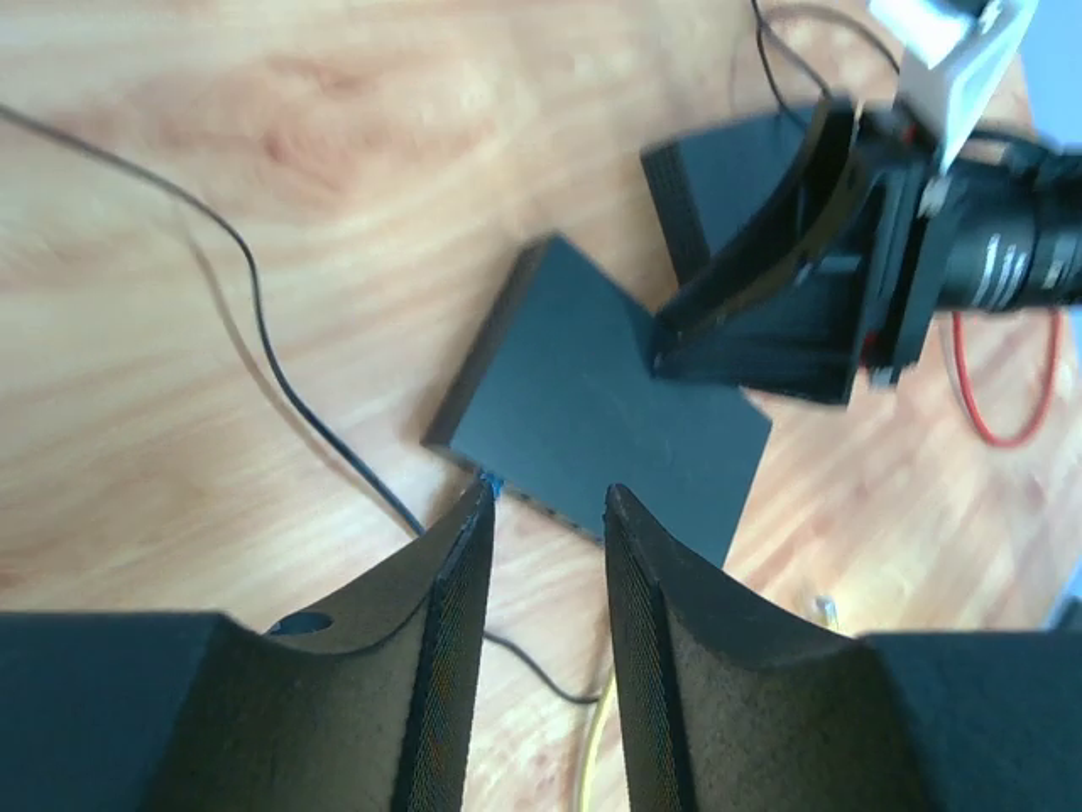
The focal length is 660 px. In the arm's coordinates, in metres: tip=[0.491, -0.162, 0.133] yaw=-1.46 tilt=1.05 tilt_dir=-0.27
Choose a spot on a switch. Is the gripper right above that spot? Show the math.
Switch: pixel (541, 494)
Where the gripper would land: (377, 484)
Gap right in the picture ≈ 0.059 m
Gap up in the picture ≈ -0.005 m
Picture right, in the arm's axes = (cos(yaw), sin(yaw)) = (cos(-1.46), sin(-1.46)) = (0.111, -0.994)
Picture up, in the arm's axes = (-sin(yaw), cos(yaw)) = (0.994, 0.111)
Move = gap right · picture right + gap up · picture up = 0.059 · (0.111, -0.994) + (-0.005) · (0.994, 0.111) = (0.002, -0.059) m
Target = tip + move = (0.491, -0.162) + (0.002, -0.059) = (0.493, -0.221) m
Distance to move = √(0.002² + (-0.059)²) = 0.059 m
Lined up (within 0.02 m)? 0.059 ≥ 0.02, so no
